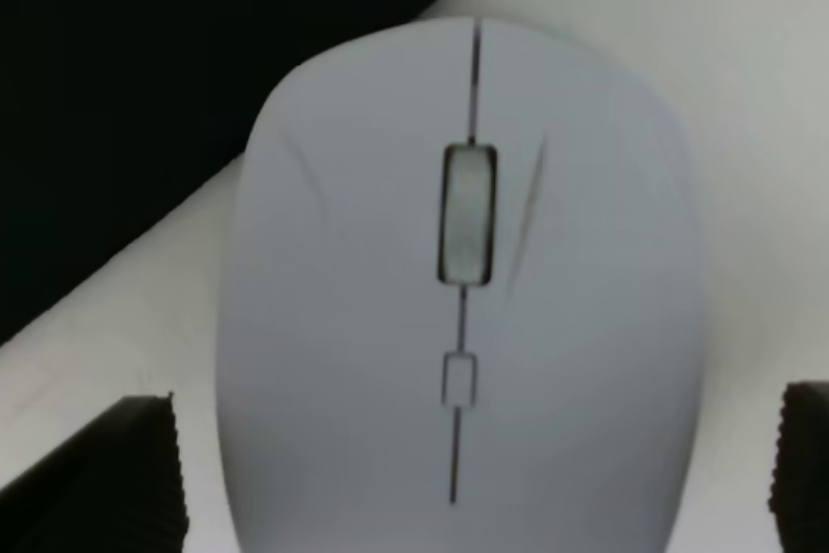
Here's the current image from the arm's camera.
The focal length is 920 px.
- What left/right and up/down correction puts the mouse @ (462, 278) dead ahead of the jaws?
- Left 3 mm and up 24 mm
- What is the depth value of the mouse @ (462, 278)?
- 109 mm
